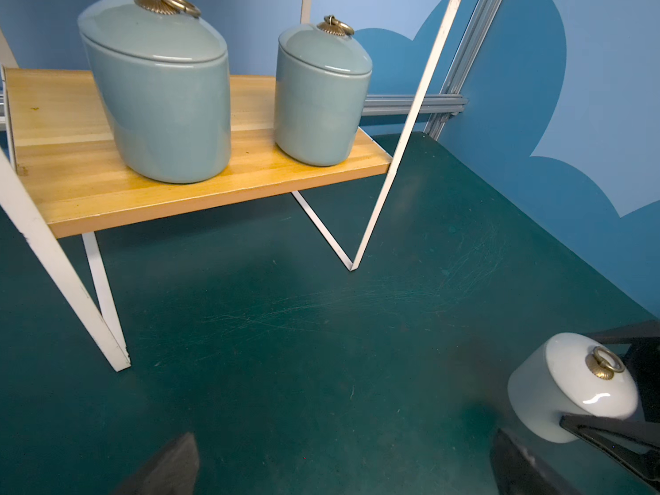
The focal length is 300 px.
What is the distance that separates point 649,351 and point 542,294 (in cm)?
21.3

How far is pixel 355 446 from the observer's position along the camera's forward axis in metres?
0.27

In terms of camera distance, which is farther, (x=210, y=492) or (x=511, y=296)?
(x=511, y=296)

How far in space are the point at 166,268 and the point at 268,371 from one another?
16.3cm

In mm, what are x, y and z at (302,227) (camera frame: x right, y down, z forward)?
(-40, -24, 438)

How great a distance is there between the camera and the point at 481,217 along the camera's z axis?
1.859 feet

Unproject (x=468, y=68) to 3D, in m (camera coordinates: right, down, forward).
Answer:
(0.342, -0.408, 0.742)

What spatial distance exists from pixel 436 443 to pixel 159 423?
257 millimetres

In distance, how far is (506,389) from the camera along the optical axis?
0.34 metres

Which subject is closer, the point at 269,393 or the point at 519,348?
the point at 269,393

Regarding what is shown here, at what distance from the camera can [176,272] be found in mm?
346

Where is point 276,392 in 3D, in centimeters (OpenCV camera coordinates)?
(-5.2, 13.3, 28.4)

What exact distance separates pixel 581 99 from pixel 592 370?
56.4 cm

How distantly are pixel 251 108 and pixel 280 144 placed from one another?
2.99 inches

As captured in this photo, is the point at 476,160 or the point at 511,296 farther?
the point at 476,160

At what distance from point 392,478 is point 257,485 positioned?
11.9 cm

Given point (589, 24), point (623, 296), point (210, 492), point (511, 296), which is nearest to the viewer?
point (210, 492)

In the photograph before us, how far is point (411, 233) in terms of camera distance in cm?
48.4

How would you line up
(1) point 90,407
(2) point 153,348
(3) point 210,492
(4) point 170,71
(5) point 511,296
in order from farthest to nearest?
1. (5) point 511,296
2. (2) point 153,348
3. (1) point 90,407
4. (3) point 210,492
5. (4) point 170,71

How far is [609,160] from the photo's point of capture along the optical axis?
0.56 m

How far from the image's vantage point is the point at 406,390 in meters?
0.31

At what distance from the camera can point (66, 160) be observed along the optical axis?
21.1cm

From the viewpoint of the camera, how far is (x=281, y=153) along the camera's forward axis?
0.889ft
